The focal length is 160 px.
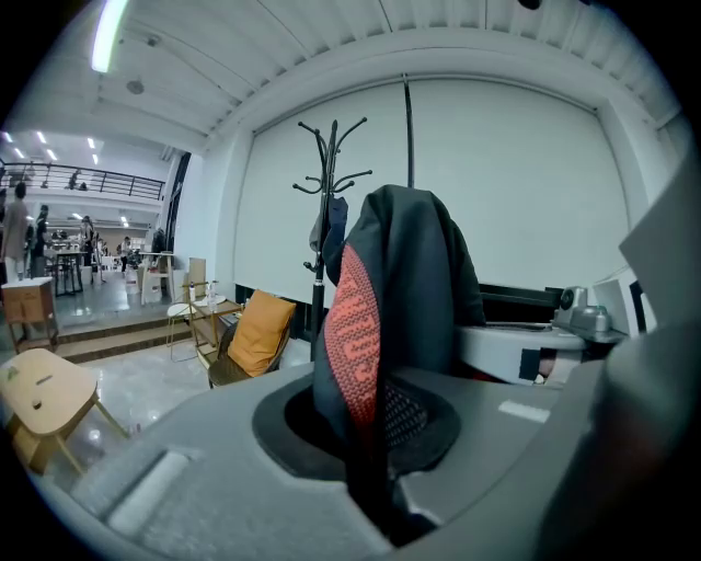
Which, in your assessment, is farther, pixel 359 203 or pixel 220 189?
pixel 220 189

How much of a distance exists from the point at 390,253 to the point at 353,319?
5.1cm

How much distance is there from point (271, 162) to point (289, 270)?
113.3 centimetres

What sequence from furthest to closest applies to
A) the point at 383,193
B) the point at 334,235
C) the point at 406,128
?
the point at 406,128
the point at 334,235
the point at 383,193

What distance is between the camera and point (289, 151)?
1.254 metres

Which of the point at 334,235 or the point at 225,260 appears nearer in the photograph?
the point at 334,235

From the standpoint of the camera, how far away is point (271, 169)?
1352 millimetres

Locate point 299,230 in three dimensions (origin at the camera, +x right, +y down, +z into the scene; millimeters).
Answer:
(-389, -361, 1209)

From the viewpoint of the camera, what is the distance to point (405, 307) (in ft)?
0.340

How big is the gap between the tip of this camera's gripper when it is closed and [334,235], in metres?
0.546

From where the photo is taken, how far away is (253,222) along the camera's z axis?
4.756ft

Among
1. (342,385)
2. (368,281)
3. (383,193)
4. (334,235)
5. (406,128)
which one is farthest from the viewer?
(406,128)

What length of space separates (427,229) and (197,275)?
2.466 metres

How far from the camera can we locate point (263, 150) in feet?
4.630

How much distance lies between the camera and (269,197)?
135.3 cm

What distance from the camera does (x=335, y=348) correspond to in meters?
0.070

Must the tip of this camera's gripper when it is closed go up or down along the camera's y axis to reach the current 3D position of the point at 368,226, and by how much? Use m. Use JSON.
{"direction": "up", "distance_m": 0.086}

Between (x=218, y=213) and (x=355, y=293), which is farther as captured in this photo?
(x=218, y=213)

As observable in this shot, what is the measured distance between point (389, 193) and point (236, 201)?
81.15 inches

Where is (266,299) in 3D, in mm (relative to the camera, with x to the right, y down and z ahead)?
(-574, 151, 1057)

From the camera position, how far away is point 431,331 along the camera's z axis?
101 mm

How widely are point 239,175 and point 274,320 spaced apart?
1.694 meters

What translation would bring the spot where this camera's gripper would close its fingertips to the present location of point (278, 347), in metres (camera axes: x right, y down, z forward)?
(-0.442, 0.373, 0.801)

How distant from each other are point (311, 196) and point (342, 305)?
1.281m

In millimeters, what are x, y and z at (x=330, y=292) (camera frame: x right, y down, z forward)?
(-136, 97, 1103)

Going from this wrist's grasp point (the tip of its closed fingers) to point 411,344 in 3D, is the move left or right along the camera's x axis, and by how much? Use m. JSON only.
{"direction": "right", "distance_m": 0.032}

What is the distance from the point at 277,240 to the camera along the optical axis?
1310mm
